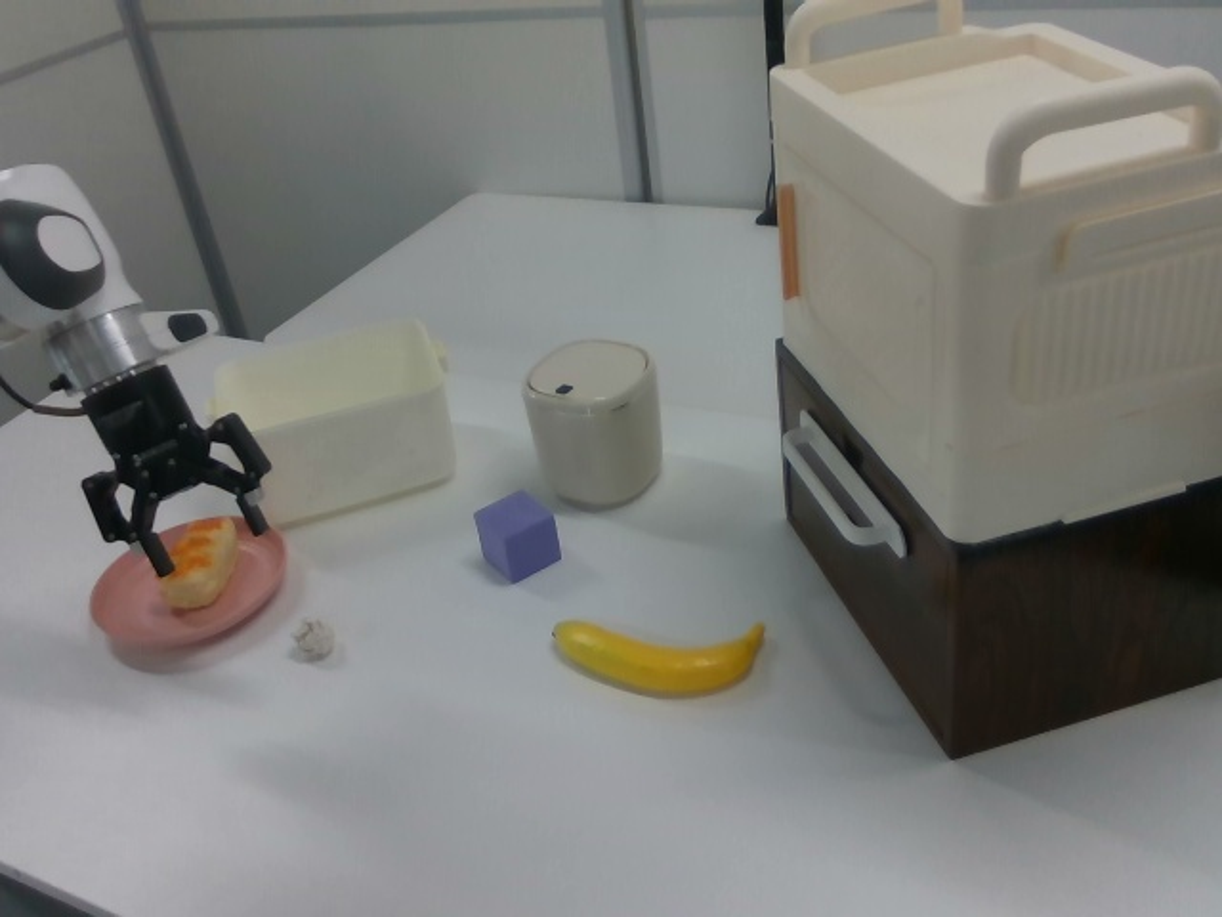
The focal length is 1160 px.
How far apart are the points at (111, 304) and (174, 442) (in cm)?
12.3
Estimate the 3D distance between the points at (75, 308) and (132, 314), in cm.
4.4
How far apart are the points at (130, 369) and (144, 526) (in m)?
0.137
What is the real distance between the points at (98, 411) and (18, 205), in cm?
17.9
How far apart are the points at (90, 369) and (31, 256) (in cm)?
12.0
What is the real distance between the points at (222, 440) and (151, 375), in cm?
7.7
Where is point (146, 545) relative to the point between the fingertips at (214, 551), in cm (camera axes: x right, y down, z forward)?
-5.5, -0.6, -1.1
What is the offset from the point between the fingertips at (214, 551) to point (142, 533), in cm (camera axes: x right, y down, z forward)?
-5.8, -1.6, -1.2
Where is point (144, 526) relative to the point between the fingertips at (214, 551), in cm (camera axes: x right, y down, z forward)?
-5.6, -2.2, -1.3
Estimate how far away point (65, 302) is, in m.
0.875
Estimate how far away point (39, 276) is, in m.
0.843
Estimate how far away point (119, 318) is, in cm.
94.1
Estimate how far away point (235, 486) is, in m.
0.980
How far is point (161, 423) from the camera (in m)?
0.956
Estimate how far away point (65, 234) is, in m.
0.876
